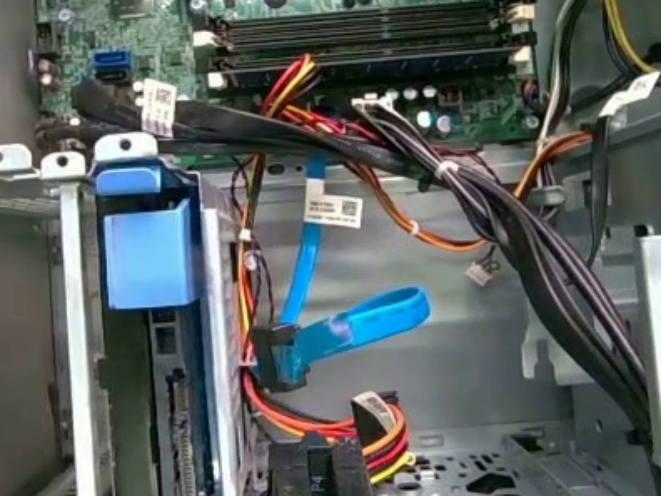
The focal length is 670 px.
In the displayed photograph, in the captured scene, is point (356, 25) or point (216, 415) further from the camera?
point (356, 25)

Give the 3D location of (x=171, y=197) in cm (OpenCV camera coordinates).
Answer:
(-4.6, -1.5, 19.0)

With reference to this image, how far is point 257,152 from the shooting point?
26.3 cm

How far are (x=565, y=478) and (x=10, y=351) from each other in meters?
0.236

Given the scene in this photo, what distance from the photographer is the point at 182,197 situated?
0.632ft

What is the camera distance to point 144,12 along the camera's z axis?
0.315 m

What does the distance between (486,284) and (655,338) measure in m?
0.160

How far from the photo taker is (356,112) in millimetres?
270

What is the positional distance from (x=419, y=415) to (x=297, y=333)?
0.446 feet

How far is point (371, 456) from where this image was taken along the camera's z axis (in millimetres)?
185

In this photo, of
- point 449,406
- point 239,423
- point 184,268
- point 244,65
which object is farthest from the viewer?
point 449,406

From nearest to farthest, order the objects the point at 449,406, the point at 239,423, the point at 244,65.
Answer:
the point at 239,423 → the point at 244,65 → the point at 449,406

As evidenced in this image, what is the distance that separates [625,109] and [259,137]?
138 millimetres

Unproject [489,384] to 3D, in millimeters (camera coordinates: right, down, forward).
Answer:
(79, 68, 341)

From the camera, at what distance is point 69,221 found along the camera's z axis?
0.179m

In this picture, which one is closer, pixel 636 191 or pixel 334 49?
pixel 636 191

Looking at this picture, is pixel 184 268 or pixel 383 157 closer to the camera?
pixel 184 268

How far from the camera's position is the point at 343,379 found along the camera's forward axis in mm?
337

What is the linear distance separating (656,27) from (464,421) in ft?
0.720

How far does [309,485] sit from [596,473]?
205mm

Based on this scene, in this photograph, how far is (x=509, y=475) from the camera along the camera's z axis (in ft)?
0.981

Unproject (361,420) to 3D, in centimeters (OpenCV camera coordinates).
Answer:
(0.9, 5.2, 20.6)

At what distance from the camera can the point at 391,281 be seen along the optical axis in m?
0.338
